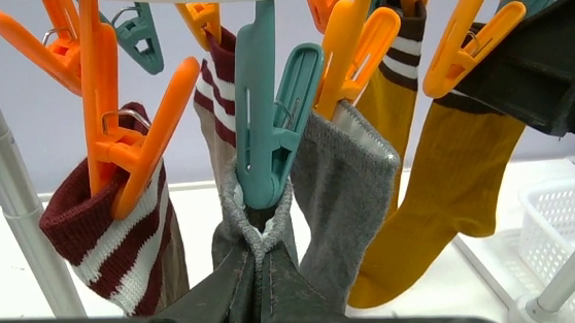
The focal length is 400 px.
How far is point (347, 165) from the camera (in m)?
0.169
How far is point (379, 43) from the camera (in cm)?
16.8
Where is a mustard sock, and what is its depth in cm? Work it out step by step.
Pixel: (468, 141)
Opposite edges: (404, 199), (486, 235)
Size in pixels = sqrt((486 - 404)^2 + (235 - 199)^2) = 90 px
Real size ≈ 7.3 cm
Depth = focal length * real size / size in pixels = 400 * 7.3 / 90 = 32.4 cm
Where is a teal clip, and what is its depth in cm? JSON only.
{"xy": [269, 124], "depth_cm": 12.4}
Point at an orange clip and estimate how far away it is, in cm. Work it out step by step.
Pixel: (454, 61)
Opposite edges: (449, 19), (486, 56)
Size in pixels = sqrt((486 - 449)^2 + (56 - 19)^2) = 52 px
Real size ≈ 2.6 cm
Depth = focal length * real size / size in pixels = 400 * 2.6 / 52 = 20.0 cm
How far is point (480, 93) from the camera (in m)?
0.217
